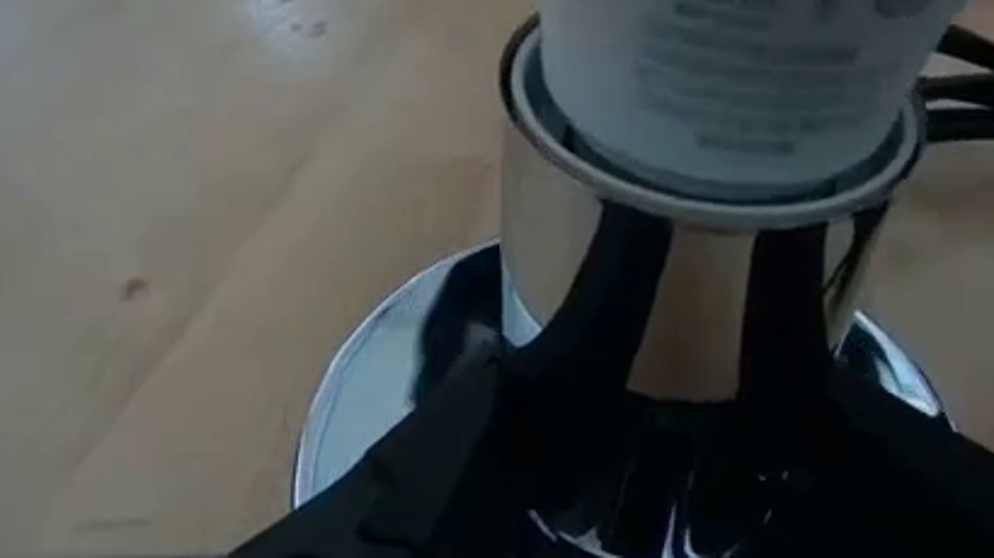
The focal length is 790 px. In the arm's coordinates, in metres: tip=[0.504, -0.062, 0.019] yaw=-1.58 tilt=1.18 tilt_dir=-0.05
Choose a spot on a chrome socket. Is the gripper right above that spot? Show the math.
Chrome socket: pixel (699, 369)
Spot straight below the gripper: (635, 475)
Gap right in the image: about -0.001 m
Gap up in the image: about -0.018 m, ignoring height (the point only appears above the landing spot because of the viewpoint)
Image right, in the arm's axes = (cos(yaw), sin(yaw)) = (cos(-1.58), sin(-1.58)) = (-0.009, -1.000)
Image up, in the arm's axes = (-sin(yaw), cos(yaw)) = (1.000, -0.009)
Move = gap right * image right + gap up * image up = -0.001 * (-0.009, -1.000) + (-0.018) * (1.000, -0.009) = (-0.018, 0.001) m
New position = tip + move = (0.504, -0.062) + (-0.018, 0.001) = (0.486, -0.061) m
Length of the move = sqrt((-0.018)^2 + 0.001^2) = 0.018 m
Lined up (within 0.02 m)? 0.018 < 0.02, so yes
